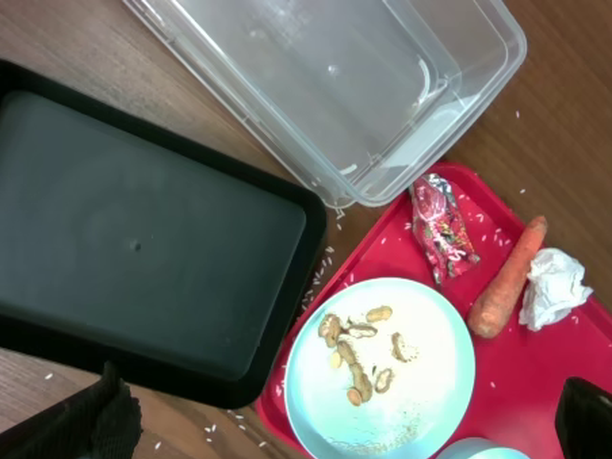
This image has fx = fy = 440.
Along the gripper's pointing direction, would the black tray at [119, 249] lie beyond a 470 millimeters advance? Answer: Nope.
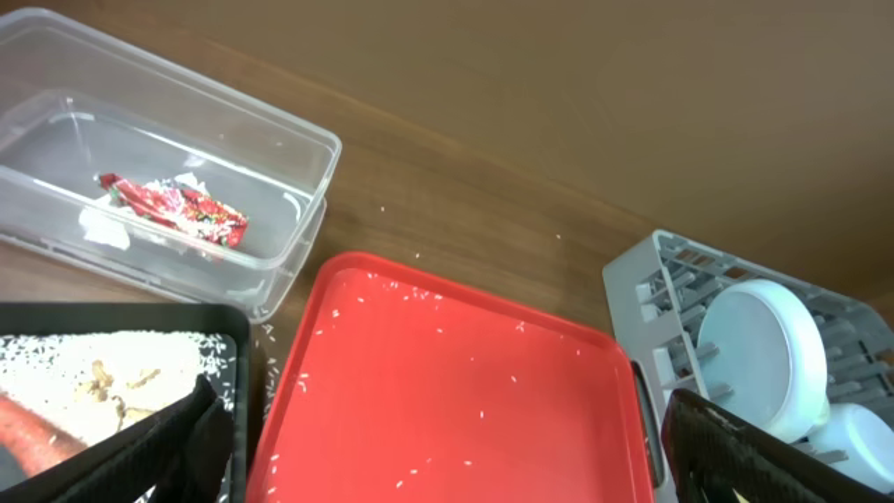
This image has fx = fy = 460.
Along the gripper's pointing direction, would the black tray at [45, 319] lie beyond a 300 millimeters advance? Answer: Nope.
